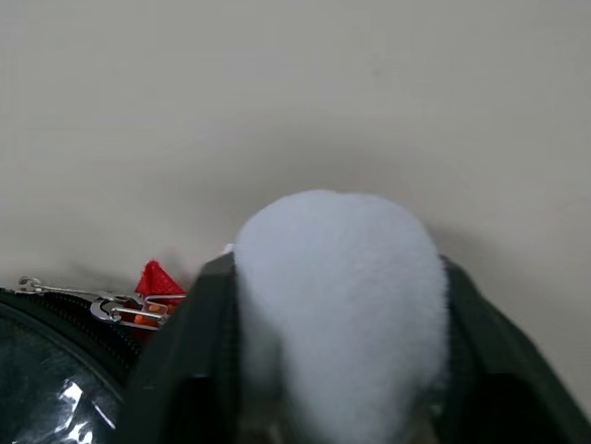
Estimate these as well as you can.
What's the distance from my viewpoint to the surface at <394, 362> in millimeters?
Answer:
Approx. 66 millimetres
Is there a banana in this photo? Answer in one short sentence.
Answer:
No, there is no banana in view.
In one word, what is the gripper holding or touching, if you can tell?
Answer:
Plush
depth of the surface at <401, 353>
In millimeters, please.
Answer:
Approx. 67 millimetres
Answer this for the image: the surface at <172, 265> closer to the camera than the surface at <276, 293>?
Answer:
No
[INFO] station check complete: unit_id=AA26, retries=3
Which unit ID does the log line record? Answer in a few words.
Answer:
Unit ID AA26
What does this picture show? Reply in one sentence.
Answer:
A fuzzy white object sits between dark gripper fingers in front of a plain pale surface, with a dark zippered item and a bit of red fabric at the lower left.
